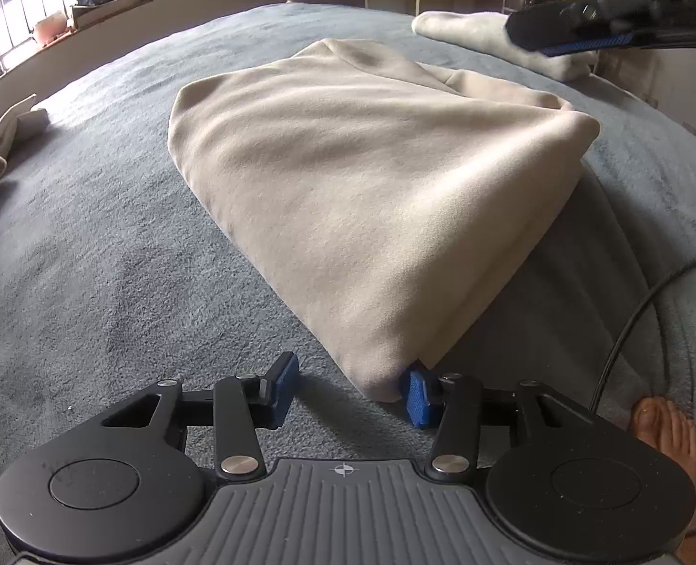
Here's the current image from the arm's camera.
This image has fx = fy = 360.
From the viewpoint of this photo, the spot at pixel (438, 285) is 0.124 m away.
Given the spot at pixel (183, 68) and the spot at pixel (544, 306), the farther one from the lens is the spot at pixel (183, 68).
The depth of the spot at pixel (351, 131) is 0.163 m.
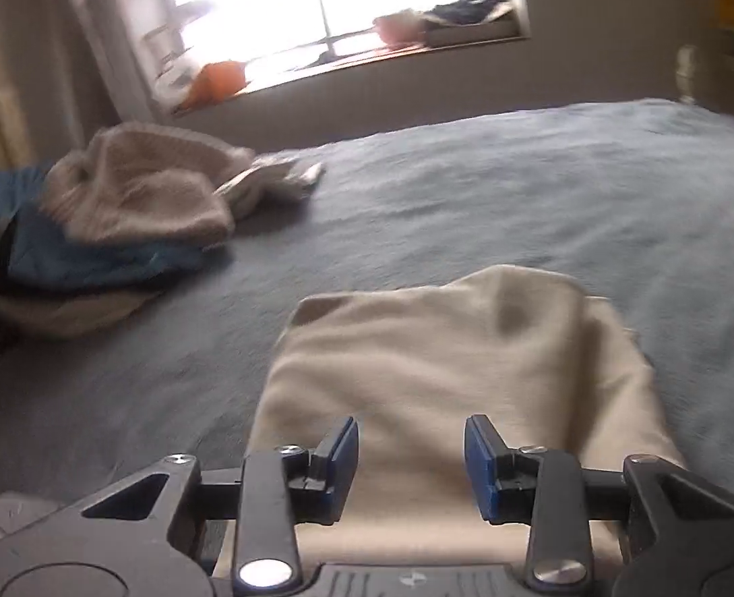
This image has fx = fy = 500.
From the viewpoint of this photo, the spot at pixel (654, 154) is 0.651 m away.
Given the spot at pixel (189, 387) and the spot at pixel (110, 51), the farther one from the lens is the spot at pixel (110, 51).
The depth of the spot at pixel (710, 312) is 0.333 m.
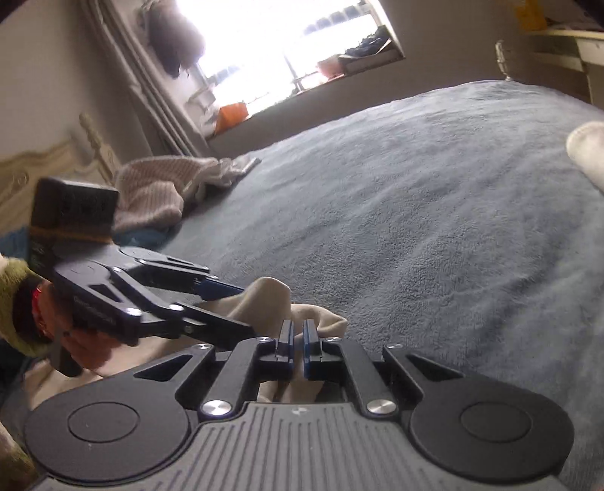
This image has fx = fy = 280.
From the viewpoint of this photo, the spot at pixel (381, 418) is 0.053 m away.
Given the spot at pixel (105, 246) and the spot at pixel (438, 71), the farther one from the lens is the spot at pixel (438, 71).
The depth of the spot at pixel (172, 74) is 1.675 m.
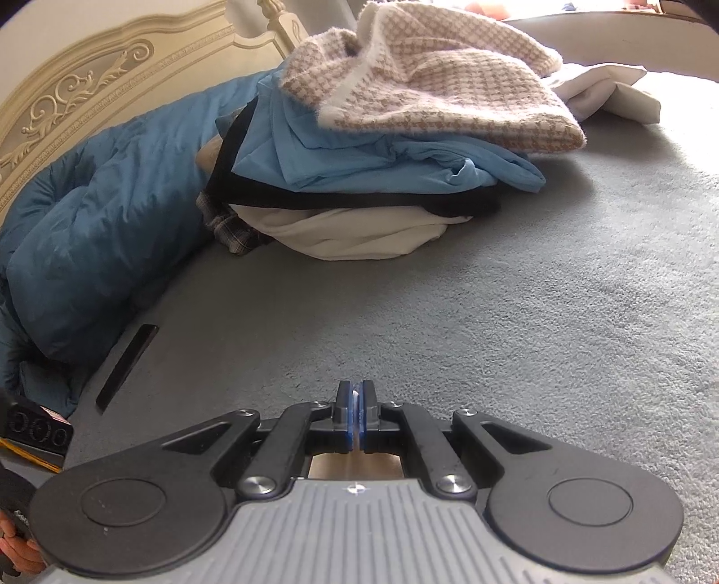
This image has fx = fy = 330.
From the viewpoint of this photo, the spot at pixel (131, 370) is 0.398 m away.
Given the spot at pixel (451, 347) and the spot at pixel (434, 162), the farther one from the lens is the spot at pixel (434, 162).
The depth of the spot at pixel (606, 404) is 0.117 m.
